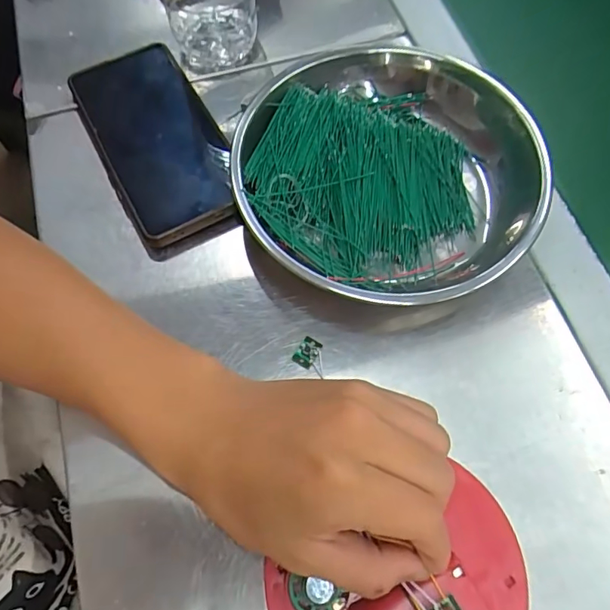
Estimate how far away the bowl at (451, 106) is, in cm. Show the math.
Opposite edges: (230, 179), (553, 179)
Real span ~ 20.5 cm
Span in the image = 553 - 230 = 323 px
Focal length ~ 490 px
Distance = focal length * real span / span in the image = 490 * 20.5 / 323 = 31.1 cm
